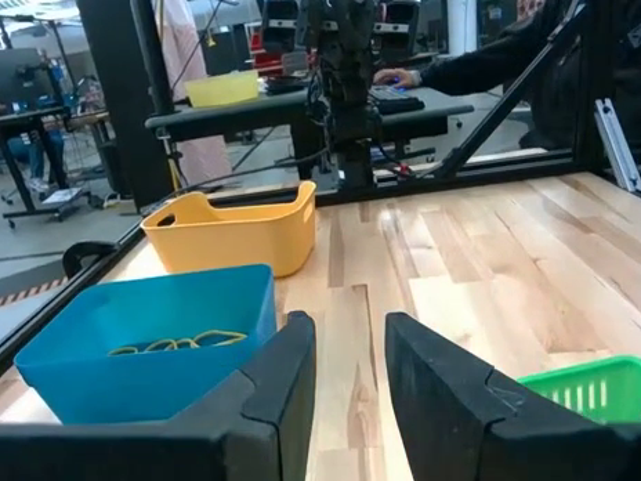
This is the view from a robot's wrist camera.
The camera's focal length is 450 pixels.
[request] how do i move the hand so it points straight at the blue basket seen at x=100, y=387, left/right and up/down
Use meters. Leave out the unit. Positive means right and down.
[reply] (-0.164, +0.147)
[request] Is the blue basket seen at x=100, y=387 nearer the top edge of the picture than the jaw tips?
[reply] no
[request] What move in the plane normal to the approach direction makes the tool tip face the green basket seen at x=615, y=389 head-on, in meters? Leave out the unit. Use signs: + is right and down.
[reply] (+0.157, +0.098)
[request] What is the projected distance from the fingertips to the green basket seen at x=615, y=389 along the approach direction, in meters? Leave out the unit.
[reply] 0.107
